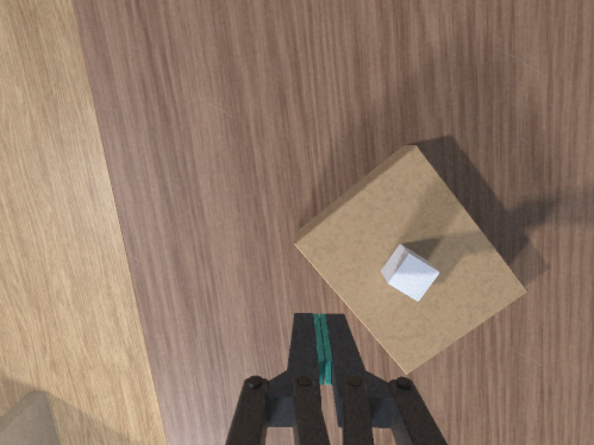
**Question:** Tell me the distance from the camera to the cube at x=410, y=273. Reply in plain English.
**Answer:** 21.5 cm from the camera.

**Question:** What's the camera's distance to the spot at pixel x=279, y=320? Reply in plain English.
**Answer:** It's roughly 28.3 cm from the lens.

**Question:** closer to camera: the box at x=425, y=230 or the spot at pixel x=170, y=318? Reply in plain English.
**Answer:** The box at x=425, y=230 is closer.

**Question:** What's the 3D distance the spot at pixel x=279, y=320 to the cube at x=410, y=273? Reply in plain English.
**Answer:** Roughly 11.5 cm.

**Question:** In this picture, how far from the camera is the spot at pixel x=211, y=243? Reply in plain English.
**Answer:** Around 27.1 cm.

